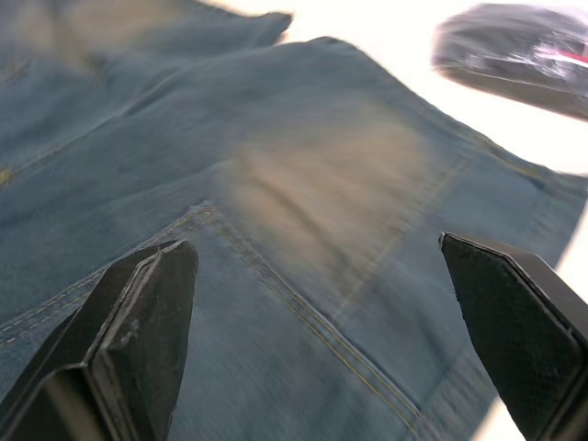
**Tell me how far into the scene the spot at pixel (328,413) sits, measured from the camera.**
about 159 mm

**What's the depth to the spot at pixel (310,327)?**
about 183 mm

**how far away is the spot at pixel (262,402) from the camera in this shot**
about 158 mm

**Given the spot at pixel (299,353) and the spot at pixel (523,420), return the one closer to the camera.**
the spot at pixel (523,420)

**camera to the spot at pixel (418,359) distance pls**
about 176 mm

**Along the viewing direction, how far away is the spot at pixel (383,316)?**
about 189 mm

